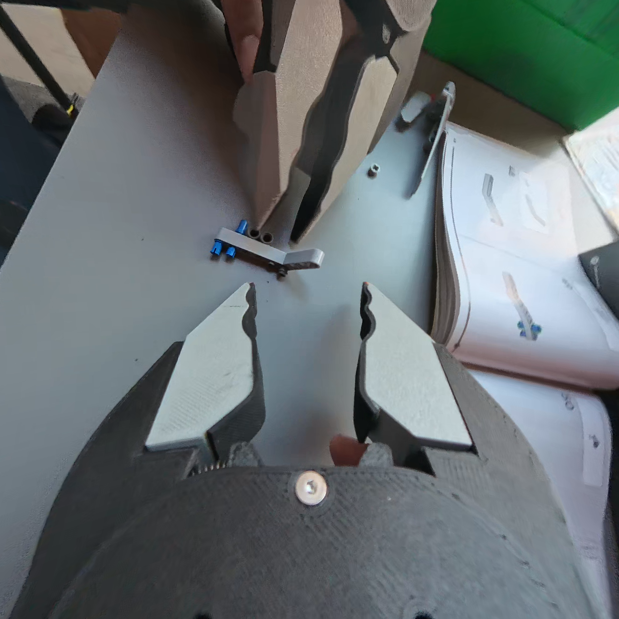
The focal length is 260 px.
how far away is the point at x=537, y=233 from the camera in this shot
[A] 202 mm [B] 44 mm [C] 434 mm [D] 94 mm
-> A
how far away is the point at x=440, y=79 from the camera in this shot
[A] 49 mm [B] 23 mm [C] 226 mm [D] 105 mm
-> C
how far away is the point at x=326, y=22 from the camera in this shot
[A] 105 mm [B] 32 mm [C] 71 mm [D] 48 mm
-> A
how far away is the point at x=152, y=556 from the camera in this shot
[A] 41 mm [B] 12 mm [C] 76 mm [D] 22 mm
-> A
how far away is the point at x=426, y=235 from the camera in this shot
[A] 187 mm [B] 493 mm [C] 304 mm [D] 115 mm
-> A
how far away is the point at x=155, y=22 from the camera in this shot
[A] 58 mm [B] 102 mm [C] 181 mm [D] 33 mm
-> C
